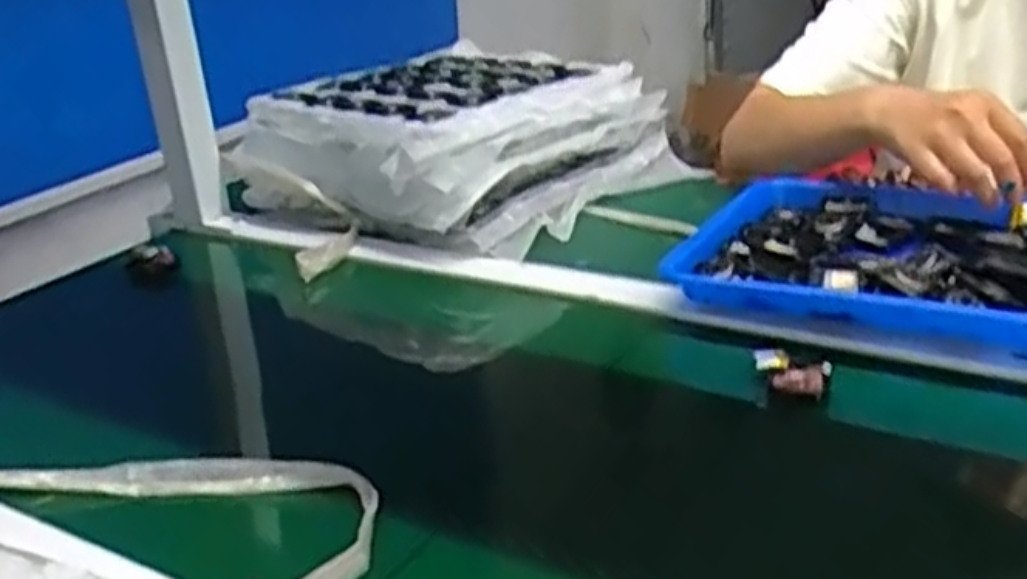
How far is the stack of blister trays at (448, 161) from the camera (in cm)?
108.4
